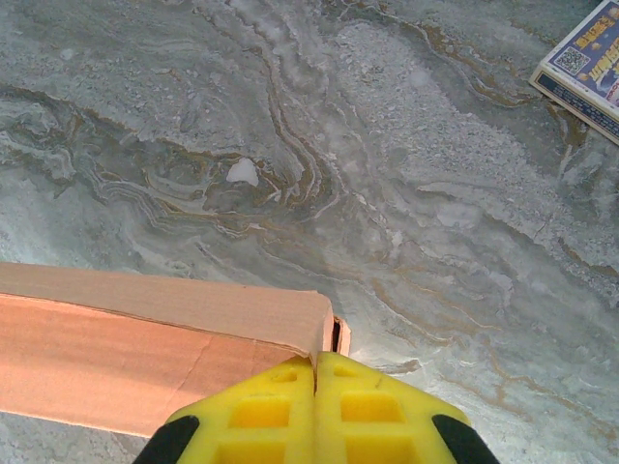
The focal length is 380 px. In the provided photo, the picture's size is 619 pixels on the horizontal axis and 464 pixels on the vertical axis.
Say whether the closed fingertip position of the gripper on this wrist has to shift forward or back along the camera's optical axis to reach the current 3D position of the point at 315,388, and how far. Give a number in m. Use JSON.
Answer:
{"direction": "back", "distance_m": 0.019}

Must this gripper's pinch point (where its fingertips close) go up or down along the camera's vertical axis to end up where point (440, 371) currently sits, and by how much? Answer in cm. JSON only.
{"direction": "down", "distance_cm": 3.9}

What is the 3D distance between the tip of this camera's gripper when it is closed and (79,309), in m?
0.067

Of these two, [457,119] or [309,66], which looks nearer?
[457,119]

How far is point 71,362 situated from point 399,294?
0.517 feet

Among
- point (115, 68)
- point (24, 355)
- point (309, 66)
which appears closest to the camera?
point (24, 355)

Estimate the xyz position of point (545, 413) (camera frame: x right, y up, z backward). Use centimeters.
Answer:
(11.8, -9.1, -18.8)

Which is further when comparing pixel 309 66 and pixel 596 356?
pixel 309 66

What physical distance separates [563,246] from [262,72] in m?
0.215

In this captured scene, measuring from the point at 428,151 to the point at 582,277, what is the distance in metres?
0.108

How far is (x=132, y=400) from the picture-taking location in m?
0.113

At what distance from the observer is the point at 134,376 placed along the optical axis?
0.110 m

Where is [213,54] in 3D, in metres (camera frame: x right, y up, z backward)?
(-0.069, 0.127, -0.267)

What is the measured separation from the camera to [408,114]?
0.236 metres

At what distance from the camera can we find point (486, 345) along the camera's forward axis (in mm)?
199

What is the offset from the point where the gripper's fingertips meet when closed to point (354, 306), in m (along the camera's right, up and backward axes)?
(0.024, -0.007, -0.120)

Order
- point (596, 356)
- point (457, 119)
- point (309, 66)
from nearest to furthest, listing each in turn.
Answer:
point (596, 356) < point (457, 119) < point (309, 66)

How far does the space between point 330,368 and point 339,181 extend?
0.162m

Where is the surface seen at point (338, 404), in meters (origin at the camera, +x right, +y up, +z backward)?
(0.005, -0.032, -0.069)

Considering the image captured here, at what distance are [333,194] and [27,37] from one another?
280mm

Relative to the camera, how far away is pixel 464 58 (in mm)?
239

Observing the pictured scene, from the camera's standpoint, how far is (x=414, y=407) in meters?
0.066

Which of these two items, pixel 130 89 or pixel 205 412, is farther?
pixel 130 89

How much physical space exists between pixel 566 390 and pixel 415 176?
137 millimetres

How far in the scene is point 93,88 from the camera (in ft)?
0.905

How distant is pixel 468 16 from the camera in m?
0.245

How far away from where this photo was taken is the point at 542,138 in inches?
8.67
